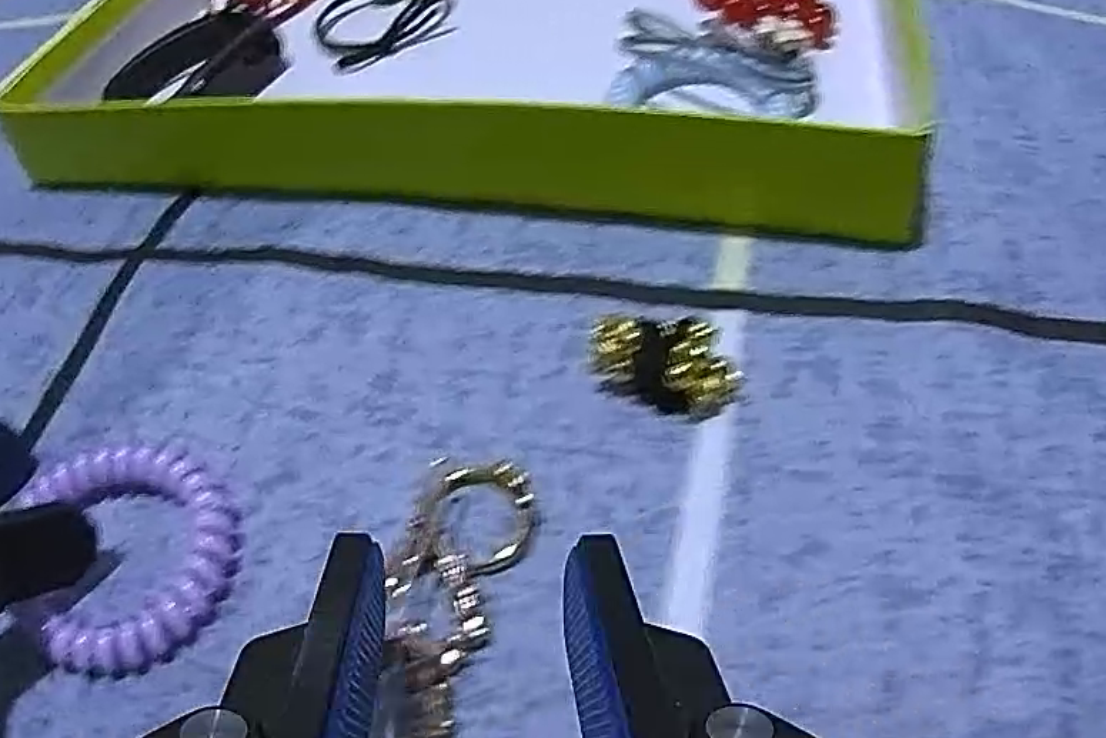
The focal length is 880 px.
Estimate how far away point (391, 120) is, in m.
0.211
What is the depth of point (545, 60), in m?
0.269
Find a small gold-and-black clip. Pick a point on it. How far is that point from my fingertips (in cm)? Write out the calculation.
Where the fingertips would meet: at (474, 586), depth ≈ 12.9 cm
Small gold-and-black clip: at (660, 361), depth ≈ 16.9 cm
Forward = object depth - fingertip depth = 16.9 - 12.9 = 4.0 cm
Right of the fingertips ≈ 3.7 cm
Down from the fingertips ≈ -3.3 cm
Distance = sqrt(forward^2 + right^2 + down^2) = sqrt(4.0^2 + 3.7^2 + (-3.3)^2) = 6.4 cm
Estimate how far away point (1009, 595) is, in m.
0.130
